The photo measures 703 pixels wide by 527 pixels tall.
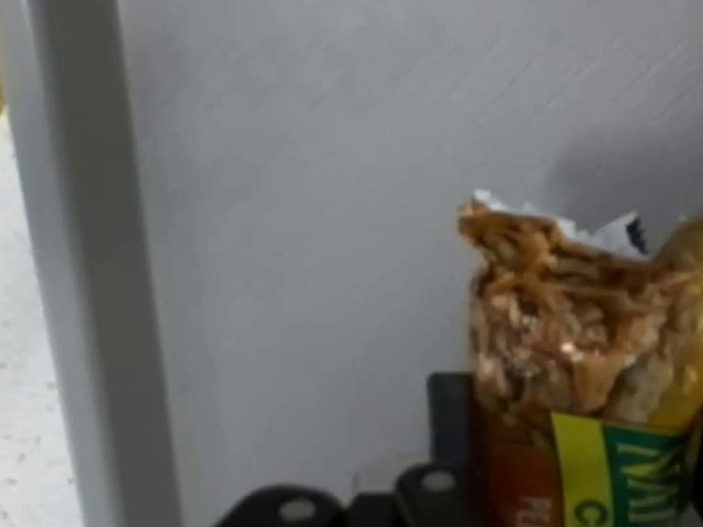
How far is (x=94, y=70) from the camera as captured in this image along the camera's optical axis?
0.674ft

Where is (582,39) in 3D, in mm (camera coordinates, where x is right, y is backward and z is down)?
(45, -186, -43)

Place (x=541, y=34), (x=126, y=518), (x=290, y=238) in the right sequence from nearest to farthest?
(x=541, y=34)
(x=290, y=238)
(x=126, y=518)

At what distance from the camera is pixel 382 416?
8.85 inches

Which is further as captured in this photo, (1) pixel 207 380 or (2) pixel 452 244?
(1) pixel 207 380

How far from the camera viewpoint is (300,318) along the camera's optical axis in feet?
0.726

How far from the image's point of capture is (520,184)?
19.8 centimetres

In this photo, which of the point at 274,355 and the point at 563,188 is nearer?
the point at 563,188

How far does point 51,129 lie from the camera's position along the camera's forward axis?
0.202 meters

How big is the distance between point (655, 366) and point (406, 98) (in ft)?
0.274

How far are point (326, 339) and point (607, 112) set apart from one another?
0.081 metres

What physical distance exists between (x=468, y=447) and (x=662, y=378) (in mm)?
31

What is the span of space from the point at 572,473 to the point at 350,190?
0.087m

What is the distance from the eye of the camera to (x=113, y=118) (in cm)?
21.1

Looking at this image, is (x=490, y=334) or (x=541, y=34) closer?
(x=490, y=334)

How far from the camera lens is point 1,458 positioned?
0.855 ft

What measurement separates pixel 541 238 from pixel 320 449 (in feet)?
0.353

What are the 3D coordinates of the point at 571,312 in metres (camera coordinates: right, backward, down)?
(0.033, -0.142, 0.007)

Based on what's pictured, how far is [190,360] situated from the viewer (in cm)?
23.3

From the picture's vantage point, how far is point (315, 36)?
198 millimetres

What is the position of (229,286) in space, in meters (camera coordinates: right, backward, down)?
(-0.028, -0.223, 0.006)

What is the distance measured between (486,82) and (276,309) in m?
0.071

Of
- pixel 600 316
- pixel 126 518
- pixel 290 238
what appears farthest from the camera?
pixel 126 518
